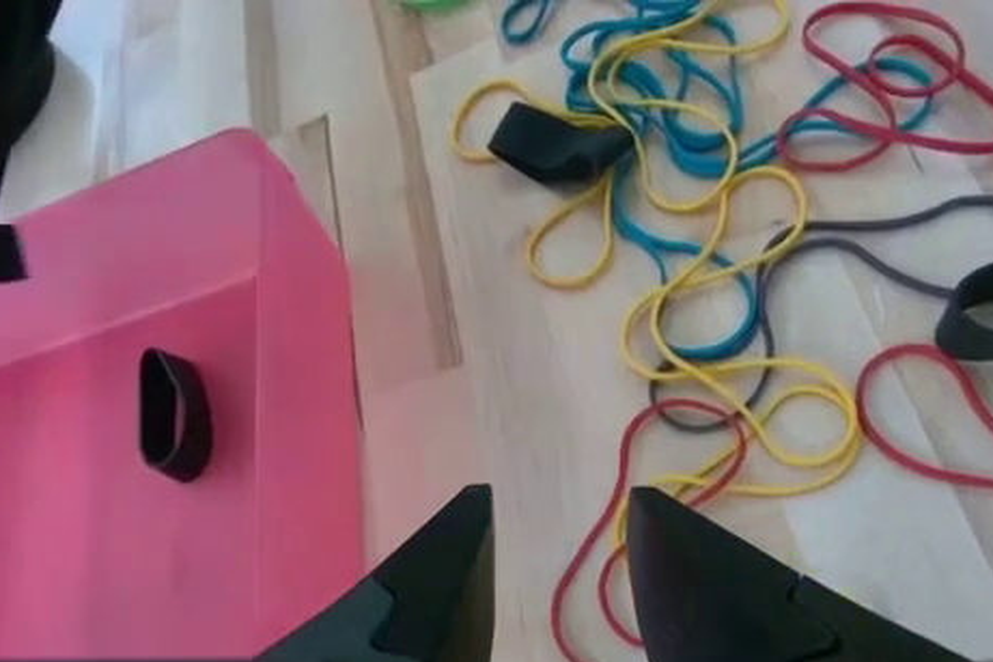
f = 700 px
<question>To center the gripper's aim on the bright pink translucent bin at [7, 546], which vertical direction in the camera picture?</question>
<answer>down</answer>
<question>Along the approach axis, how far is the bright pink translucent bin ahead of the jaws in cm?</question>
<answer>16.3 cm</answer>
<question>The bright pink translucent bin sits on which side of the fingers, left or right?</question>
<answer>left</answer>
